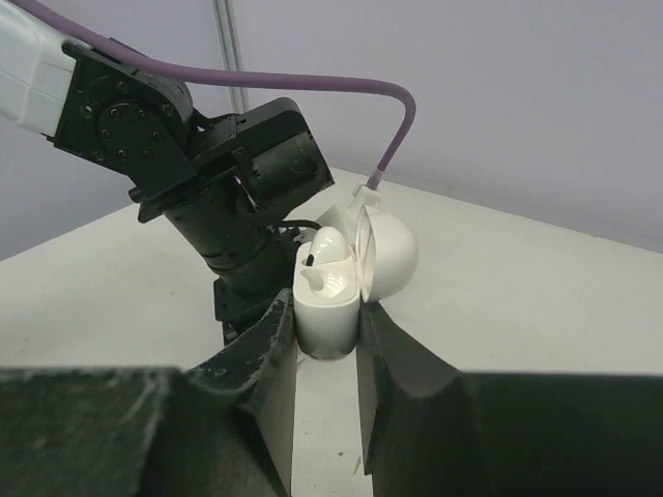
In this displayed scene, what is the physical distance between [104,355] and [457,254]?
1.470 feet

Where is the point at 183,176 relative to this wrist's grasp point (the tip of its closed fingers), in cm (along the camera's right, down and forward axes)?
(-9.0, -6.3, 9.7)

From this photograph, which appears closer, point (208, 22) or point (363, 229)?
point (363, 229)

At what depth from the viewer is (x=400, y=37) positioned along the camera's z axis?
0.64 m

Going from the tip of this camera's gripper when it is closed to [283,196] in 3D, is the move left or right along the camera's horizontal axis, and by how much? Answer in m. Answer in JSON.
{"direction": "left", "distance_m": 0.032}

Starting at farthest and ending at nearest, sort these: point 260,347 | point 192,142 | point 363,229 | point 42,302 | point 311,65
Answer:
point 311,65, point 42,302, point 192,142, point 363,229, point 260,347

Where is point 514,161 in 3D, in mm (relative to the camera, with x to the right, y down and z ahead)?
(279, -139, 618)

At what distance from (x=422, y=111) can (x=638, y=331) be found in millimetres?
442

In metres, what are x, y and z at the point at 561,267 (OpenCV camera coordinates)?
(0.294, 0.021, 0.514)

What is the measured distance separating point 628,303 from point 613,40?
0.31m

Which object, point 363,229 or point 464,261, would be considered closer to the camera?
point 363,229

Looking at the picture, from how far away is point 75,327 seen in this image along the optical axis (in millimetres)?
472

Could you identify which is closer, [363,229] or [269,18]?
[363,229]

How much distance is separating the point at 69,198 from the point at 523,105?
2.555 ft

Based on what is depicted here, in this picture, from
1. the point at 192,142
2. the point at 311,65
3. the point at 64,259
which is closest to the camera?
the point at 192,142

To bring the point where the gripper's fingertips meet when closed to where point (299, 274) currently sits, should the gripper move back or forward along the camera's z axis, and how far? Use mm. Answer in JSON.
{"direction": "back", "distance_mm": 22}

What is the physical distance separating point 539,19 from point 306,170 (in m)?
0.45

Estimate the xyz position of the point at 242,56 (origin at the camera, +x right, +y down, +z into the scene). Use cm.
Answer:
(-19.6, -42.4, 87.0)

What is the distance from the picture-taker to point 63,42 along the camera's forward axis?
20.6 centimetres

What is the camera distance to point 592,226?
1.934 feet

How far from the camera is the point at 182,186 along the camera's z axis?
0.26m

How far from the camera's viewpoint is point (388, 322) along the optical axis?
11.1 centimetres

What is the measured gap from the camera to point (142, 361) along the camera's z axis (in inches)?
16.69

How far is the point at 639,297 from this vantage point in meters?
0.46

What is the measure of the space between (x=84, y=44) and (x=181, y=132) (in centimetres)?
6.6

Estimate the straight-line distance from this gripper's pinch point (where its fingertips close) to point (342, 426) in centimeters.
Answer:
24.2

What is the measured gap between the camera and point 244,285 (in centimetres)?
32.2
